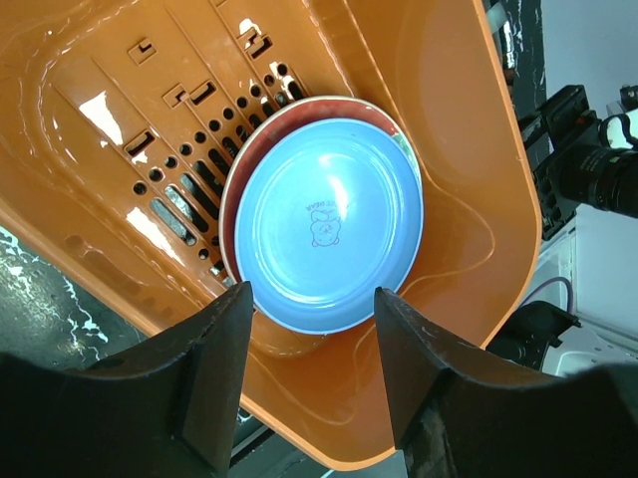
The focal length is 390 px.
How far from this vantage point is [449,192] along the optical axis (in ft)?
1.312

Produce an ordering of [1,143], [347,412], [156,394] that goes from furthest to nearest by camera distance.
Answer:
1. [347,412]
2. [1,143]
3. [156,394]

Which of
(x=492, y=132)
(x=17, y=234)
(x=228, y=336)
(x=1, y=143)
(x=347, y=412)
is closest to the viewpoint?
(x=228, y=336)

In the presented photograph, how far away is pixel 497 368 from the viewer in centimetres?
7.0

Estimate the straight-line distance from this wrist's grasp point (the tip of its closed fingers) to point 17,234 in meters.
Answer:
0.120

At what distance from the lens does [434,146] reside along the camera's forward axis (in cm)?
36.7

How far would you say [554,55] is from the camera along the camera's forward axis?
0.554 m

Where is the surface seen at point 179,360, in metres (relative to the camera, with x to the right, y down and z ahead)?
(-0.026, 0.022, 0.072)

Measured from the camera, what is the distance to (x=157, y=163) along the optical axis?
1.007ft

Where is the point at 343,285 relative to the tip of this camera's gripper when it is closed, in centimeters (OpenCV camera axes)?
(2.5, 2.4, 25.0)

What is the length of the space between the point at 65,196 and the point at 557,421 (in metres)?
0.267

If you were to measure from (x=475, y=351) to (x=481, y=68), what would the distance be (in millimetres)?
250

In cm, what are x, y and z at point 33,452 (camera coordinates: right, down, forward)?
(-2.9, 2.1, 3.9)

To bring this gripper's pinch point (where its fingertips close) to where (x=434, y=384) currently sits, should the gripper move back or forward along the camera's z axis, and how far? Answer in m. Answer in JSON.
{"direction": "back", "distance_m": 0.075}

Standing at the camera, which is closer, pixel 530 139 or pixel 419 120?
pixel 419 120

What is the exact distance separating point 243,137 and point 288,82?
6.5 cm

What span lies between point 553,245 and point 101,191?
0.714 meters

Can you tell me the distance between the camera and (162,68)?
29.0 cm

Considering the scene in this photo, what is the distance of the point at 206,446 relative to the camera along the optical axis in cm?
8.7

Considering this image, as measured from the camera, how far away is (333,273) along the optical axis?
39.1 centimetres

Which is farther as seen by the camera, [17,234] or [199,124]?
[199,124]

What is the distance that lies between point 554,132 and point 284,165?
276 mm

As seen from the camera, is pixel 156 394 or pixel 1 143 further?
pixel 1 143

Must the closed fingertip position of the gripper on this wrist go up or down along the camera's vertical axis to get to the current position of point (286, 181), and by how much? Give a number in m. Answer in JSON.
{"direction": "up", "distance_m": 0.072}

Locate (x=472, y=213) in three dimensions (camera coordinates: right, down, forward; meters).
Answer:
(0.153, -0.029, 0.392)

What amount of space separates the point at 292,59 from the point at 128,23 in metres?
0.132

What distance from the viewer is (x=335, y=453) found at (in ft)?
0.958
